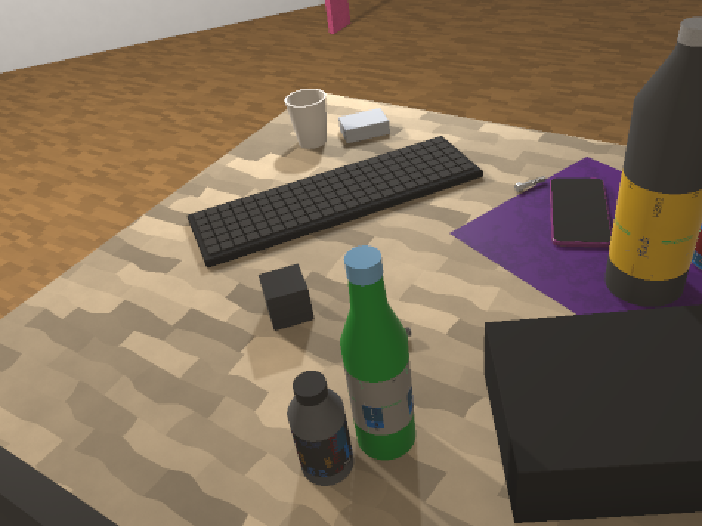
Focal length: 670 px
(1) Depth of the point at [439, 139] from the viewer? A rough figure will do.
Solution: 1094 millimeters
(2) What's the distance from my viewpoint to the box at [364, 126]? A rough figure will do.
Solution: 1142 millimeters
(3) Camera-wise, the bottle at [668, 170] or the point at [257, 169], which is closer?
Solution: The bottle at [668, 170]
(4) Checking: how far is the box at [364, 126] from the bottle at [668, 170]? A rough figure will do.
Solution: 578 millimeters
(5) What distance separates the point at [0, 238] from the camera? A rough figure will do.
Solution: 2437 millimeters
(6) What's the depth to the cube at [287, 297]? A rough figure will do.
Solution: 789 millimeters
